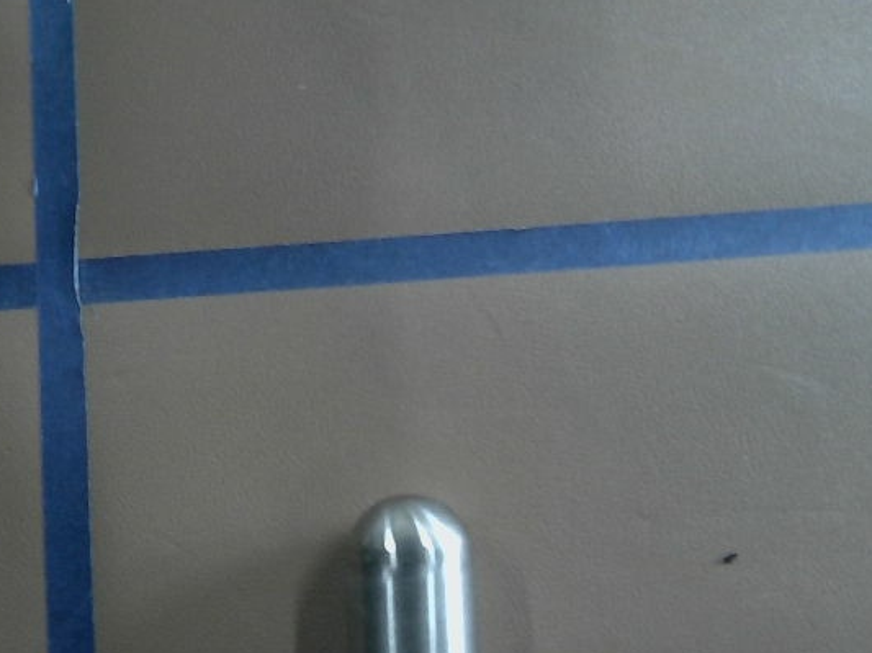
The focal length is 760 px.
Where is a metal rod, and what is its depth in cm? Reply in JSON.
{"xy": [414, 550], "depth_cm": 14.0}
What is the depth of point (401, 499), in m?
0.15
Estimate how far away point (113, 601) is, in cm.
15.6
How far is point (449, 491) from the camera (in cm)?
15.7
